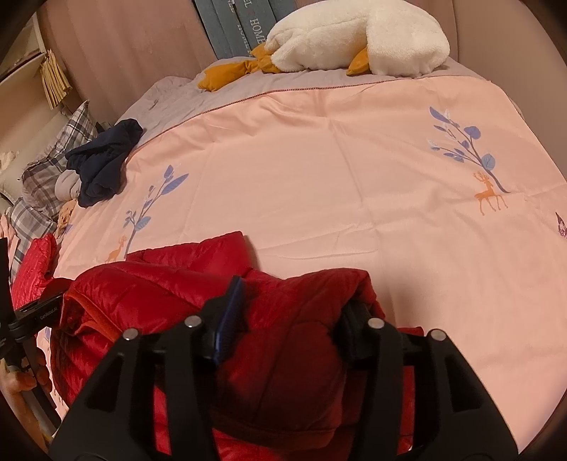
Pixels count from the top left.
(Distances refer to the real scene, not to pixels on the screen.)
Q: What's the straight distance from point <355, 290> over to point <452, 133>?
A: 36.7 cm
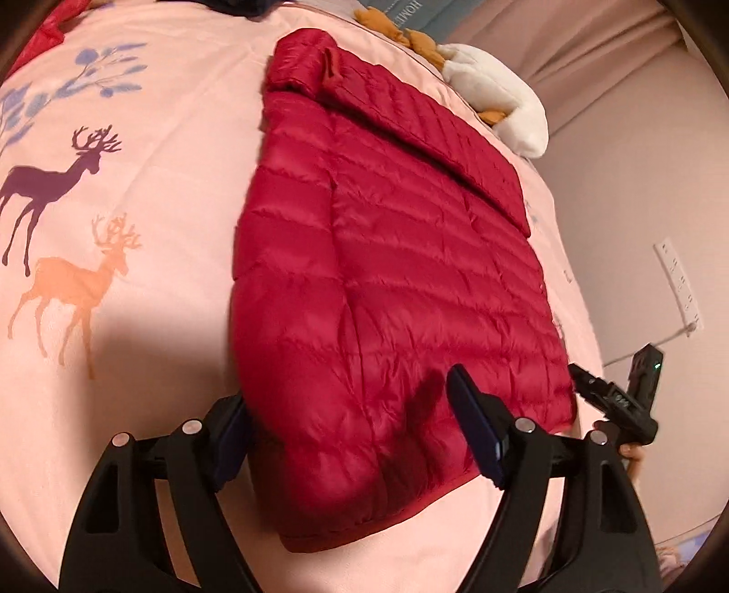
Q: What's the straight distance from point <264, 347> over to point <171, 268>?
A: 6.1 cm
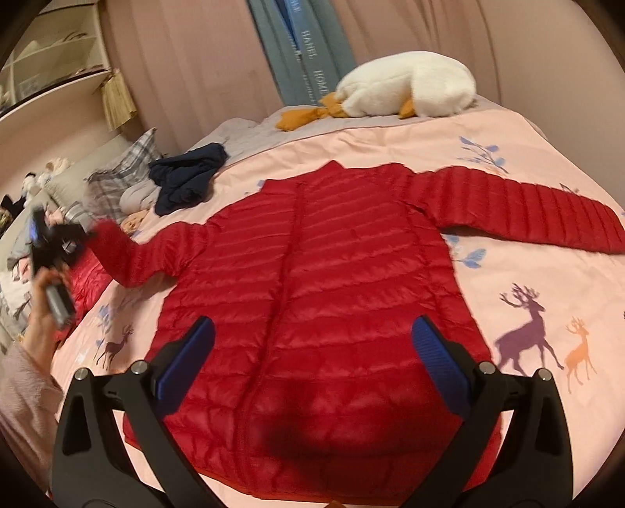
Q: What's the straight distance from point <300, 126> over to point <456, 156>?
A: 64.3 cm
